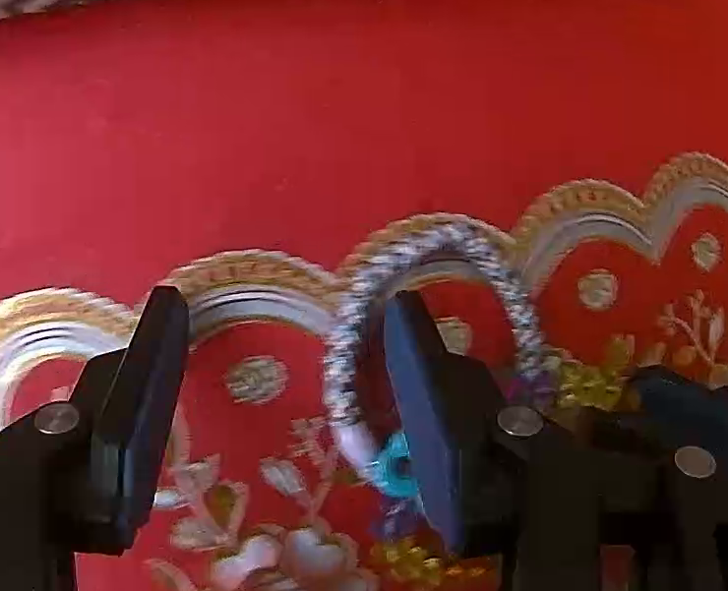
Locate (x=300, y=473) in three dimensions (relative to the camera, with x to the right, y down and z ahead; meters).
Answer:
(-0.013, 0.041, 0.135)

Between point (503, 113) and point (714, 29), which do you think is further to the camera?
point (714, 29)

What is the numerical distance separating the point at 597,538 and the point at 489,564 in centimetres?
9.0

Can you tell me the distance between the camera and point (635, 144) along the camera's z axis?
0.159 metres

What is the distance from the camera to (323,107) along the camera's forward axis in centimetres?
13.8

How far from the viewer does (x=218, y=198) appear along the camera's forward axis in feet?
0.432

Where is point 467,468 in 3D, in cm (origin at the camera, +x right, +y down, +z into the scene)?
(1.4, 2.4, 7.9)

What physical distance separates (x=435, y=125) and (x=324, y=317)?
54mm

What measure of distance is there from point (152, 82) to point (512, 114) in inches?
3.56

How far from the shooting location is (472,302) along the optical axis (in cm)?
14.5

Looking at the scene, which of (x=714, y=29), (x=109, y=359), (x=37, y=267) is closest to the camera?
(x=109, y=359)

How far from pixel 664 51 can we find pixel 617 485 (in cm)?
14.5

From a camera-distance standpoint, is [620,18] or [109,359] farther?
[620,18]

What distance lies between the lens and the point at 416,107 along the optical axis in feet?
0.469

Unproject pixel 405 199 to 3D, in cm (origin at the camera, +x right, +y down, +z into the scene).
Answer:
(1.0, -2.2, 14.2)

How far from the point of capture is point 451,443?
82mm

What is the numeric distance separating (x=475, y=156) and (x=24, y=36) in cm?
11.6

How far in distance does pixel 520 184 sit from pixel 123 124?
0.322 feet

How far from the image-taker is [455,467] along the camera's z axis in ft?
0.259

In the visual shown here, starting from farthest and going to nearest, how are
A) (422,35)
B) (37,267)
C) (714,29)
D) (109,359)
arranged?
1. (714,29)
2. (422,35)
3. (37,267)
4. (109,359)

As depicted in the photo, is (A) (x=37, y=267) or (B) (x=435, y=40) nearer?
(A) (x=37, y=267)

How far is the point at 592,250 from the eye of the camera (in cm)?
15.3

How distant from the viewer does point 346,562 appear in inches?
5.37
